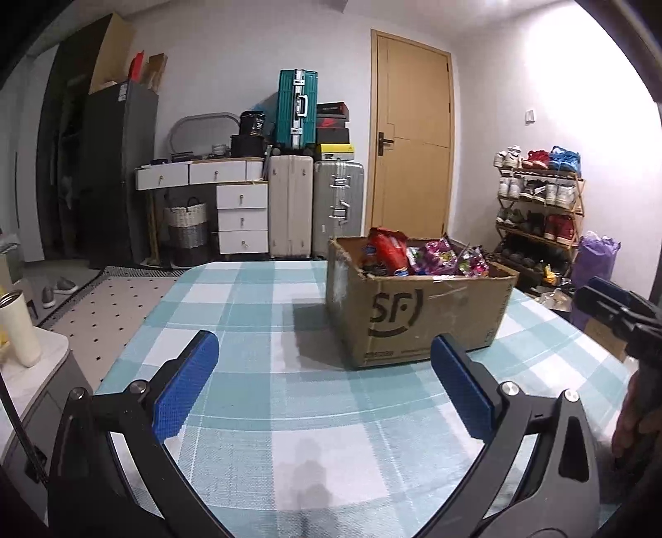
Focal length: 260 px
lens-to-surface at [479, 162] distance ... 2.06 metres
depth to the wooden door ... 2.22 metres
the surface at [515, 308] ↔ the brown cardboard box at pixel [418, 315] distance ... 0.31 metres
larger camera distance the surface at [263, 129] or the surface at [403, 229] ... The surface at [403, 229]
